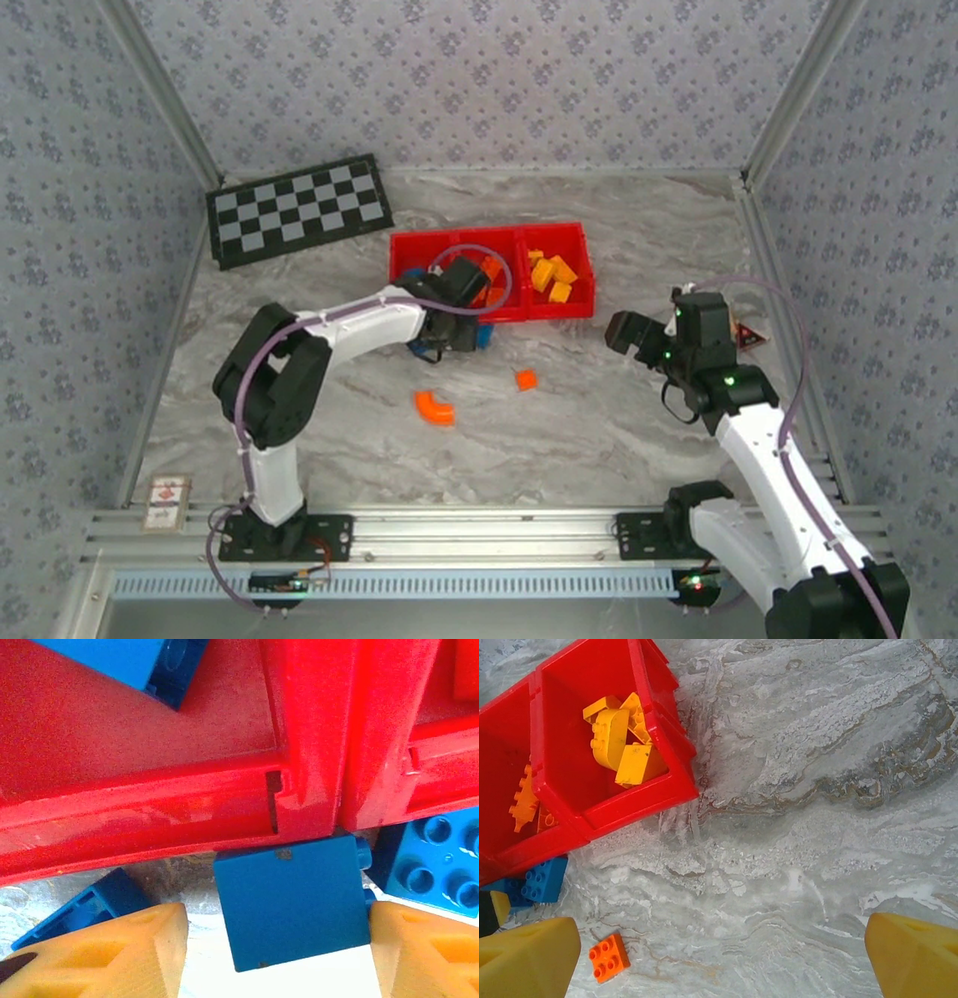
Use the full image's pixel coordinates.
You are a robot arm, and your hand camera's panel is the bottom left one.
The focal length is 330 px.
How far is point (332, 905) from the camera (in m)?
0.088
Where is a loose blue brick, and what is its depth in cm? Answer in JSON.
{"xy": [293, 898], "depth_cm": 8.8}
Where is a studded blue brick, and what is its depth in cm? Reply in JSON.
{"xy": [448, 860], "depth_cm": 9.9}
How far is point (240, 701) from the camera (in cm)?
11.3
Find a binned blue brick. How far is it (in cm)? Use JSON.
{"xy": [126, 639], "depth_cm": 8.0}
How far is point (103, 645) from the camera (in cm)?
8.0
